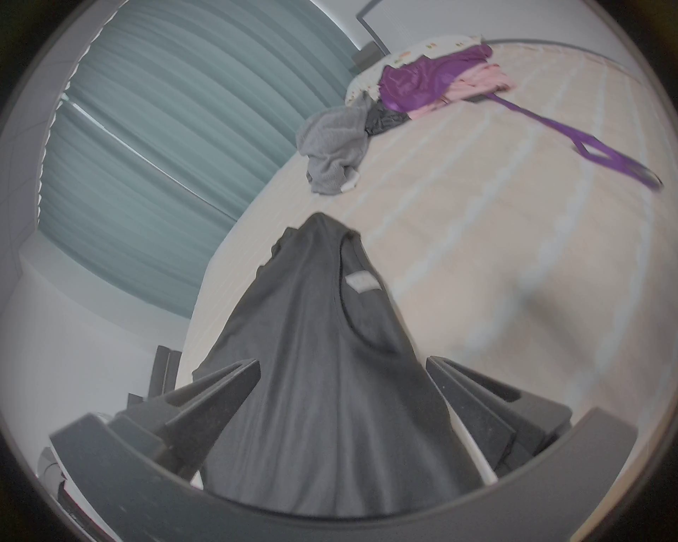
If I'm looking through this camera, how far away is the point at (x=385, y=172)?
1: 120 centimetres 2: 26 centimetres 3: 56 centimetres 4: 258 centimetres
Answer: 2
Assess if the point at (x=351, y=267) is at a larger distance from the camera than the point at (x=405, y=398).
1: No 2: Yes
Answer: 2
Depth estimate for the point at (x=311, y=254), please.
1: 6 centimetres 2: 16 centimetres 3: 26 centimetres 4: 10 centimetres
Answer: 3
